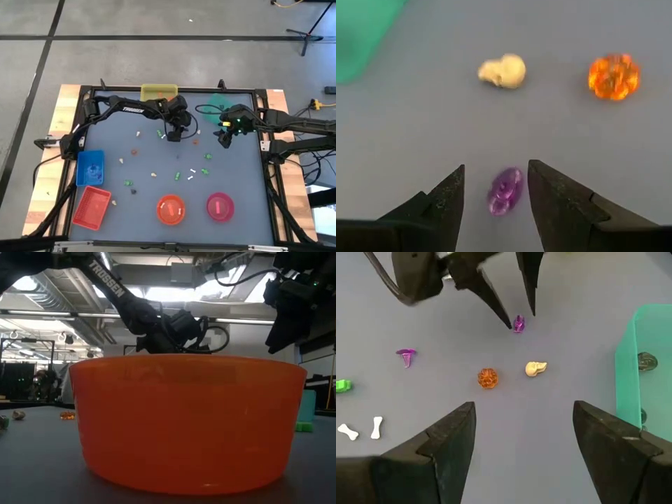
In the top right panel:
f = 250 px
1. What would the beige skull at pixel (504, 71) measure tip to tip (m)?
0.026 m
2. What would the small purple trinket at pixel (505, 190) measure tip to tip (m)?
0.025 m
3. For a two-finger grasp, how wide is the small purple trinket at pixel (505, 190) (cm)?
1.4 cm
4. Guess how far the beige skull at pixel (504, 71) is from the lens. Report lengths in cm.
13.0 cm
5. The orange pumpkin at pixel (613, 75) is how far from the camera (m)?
0.122 m
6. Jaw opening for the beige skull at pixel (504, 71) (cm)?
1.5 cm
